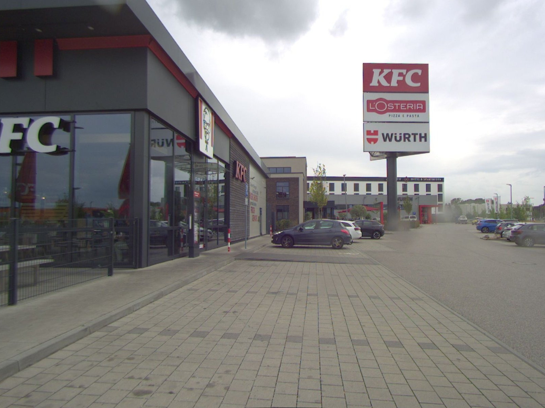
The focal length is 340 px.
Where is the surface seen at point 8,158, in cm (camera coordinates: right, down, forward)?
(-717, -118, 948)

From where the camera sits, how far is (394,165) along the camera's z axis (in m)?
40.9

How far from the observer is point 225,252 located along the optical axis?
12.4 meters

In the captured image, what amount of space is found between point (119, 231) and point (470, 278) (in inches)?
353

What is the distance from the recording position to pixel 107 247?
7.74 metres

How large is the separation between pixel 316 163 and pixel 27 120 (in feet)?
65.2

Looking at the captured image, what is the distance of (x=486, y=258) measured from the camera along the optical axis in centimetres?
1248

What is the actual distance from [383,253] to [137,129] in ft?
33.8

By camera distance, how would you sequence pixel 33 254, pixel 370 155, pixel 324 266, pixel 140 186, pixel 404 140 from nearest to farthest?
pixel 140 186 → pixel 324 266 → pixel 33 254 → pixel 404 140 → pixel 370 155

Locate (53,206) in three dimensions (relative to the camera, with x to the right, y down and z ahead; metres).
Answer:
(-26.10, 0.25, 41.35)

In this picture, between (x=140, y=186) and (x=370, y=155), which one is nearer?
(x=140, y=186)

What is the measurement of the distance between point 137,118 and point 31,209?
824cm

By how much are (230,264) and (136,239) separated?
271 centimetres

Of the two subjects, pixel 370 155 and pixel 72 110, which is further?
pixel 370 155

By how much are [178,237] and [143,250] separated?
5.15 m

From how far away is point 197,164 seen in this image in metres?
12.7

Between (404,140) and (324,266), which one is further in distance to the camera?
(404,140)

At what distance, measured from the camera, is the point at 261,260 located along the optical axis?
433 inches

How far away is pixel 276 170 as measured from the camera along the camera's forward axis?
42723mm

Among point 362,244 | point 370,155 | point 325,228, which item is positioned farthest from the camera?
point 370,155

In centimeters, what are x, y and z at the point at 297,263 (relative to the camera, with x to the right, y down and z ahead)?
(78, 179, 1046)

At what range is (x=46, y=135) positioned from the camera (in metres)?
9.66

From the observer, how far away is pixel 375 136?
131 ft
